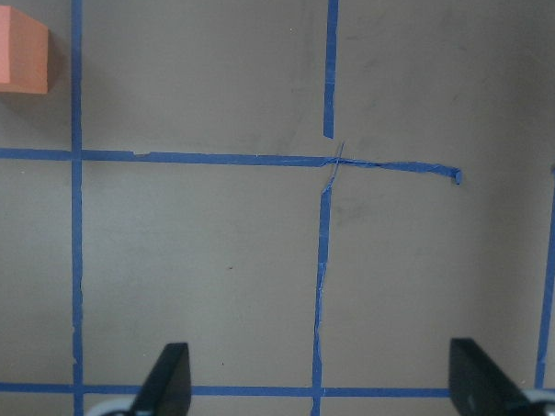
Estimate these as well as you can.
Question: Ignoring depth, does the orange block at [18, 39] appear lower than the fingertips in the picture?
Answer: no

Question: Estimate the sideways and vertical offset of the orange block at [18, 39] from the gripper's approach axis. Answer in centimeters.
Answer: 24.0 centimeters to the left; 17.3 centimeters up

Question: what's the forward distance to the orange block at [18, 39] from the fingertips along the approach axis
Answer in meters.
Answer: 0.218 meters

